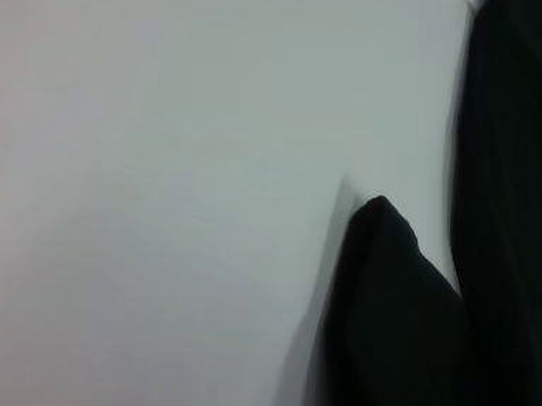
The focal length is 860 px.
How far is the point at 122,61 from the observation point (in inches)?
7.54

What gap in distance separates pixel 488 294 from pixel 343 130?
86mm

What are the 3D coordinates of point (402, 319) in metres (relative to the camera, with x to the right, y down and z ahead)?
(0.038, 0.034, 0.253)

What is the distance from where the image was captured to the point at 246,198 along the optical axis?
0.214 metres

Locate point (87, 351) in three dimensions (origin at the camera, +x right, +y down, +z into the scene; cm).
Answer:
(-3.4, 2.8, 16.1)

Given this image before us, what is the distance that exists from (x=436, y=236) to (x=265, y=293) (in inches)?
4.03

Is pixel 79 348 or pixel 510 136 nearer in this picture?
pixel 79 348

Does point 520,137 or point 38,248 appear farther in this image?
point 520,137

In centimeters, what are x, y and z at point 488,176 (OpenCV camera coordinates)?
(8.4, -1.0, 33.4)

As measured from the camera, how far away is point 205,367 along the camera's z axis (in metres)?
0.185

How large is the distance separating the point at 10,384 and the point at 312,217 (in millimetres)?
107

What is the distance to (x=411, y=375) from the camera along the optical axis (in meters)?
0.249

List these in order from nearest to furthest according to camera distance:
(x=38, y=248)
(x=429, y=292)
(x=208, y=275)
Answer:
(x=38, y=248), (x=208, y=275), (x=429, y=292)

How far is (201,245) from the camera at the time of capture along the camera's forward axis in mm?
195

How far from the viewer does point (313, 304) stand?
8.82 inches

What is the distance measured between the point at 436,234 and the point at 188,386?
0.138 meters

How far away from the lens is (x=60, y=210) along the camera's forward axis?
0.165m

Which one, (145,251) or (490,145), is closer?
(145,251)

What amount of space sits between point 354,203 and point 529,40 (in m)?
0.212

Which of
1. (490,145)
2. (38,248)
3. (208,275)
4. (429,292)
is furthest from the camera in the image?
(490,145)

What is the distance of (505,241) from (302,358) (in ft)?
0.450

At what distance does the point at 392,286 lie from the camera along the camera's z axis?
0.252m

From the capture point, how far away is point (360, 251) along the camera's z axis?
0.807 ft
